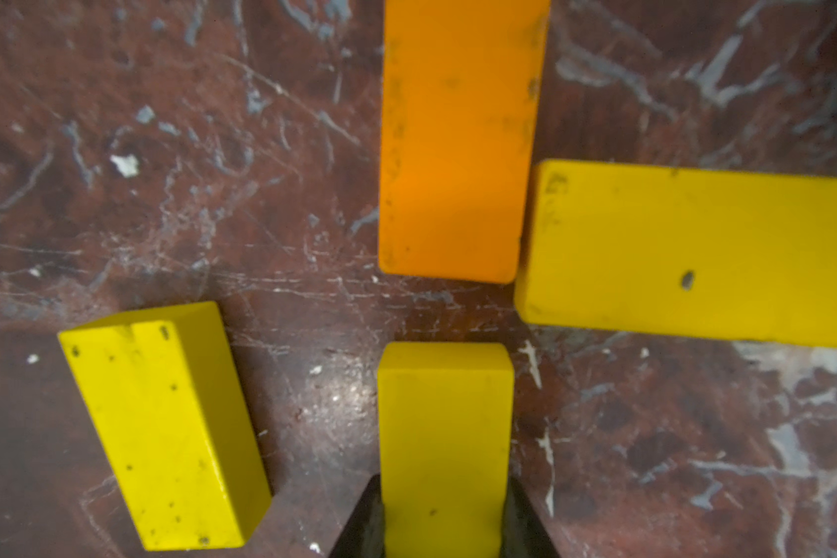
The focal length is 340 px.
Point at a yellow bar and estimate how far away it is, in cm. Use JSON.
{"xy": [446, 386], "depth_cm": 7.3}
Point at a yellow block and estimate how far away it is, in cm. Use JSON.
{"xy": [150, 359], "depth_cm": 7.7}
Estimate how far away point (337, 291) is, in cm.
8.5
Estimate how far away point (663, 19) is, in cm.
6.7
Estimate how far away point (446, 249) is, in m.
0.07
